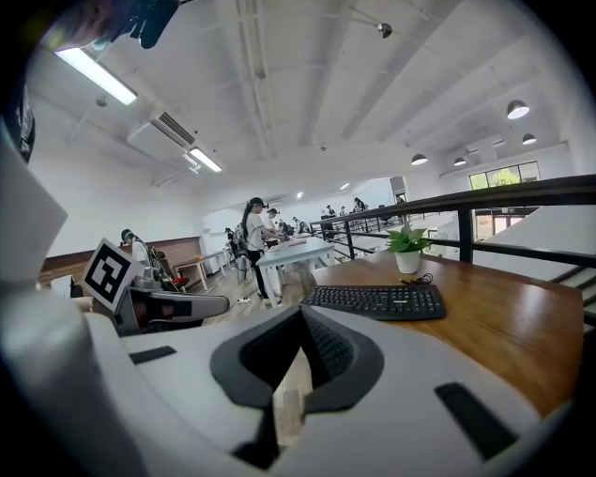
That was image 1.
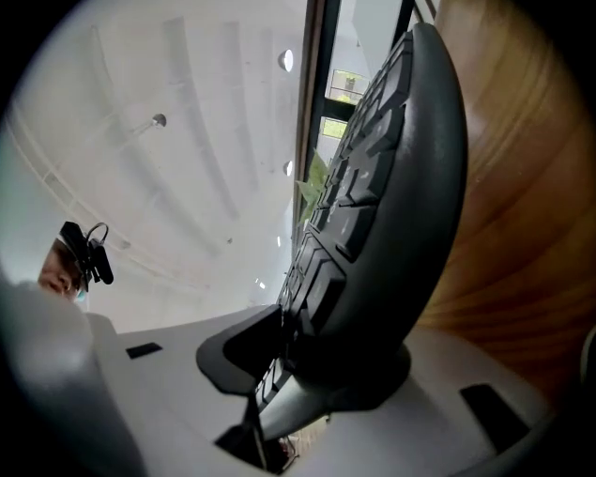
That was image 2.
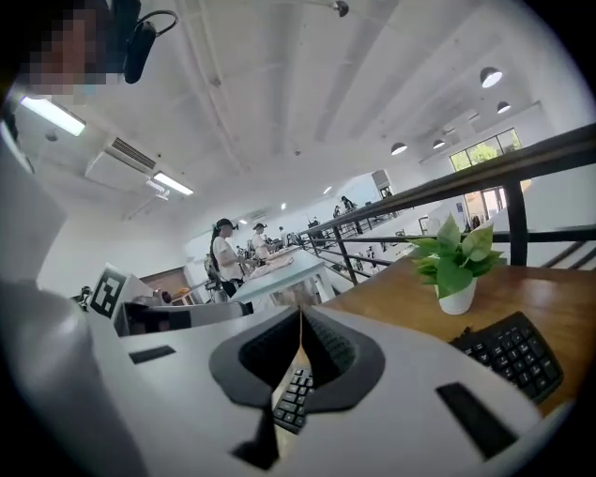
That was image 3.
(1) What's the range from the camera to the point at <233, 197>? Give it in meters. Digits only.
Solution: 4.27
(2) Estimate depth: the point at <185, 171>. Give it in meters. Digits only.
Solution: 2.92
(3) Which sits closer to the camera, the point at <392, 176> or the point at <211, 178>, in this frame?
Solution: point at <211, 178>
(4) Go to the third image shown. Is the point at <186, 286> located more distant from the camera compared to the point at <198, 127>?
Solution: yes
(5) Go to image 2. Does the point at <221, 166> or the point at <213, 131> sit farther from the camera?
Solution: point at <221, 166>
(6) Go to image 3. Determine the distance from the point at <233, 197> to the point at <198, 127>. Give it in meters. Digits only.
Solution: 2.41
